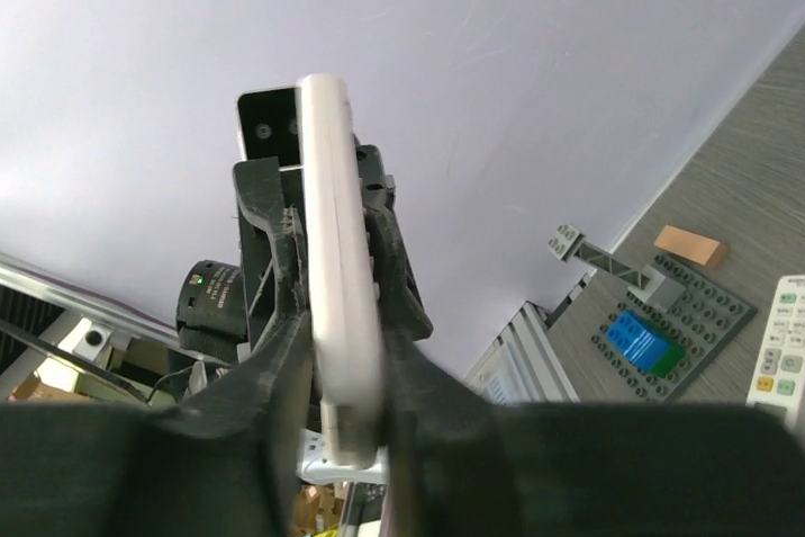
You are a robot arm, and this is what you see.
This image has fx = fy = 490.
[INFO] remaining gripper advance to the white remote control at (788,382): 8cm
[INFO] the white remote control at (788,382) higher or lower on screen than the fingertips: lower
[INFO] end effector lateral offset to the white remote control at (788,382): 31cm right
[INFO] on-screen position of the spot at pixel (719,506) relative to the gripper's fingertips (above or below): below
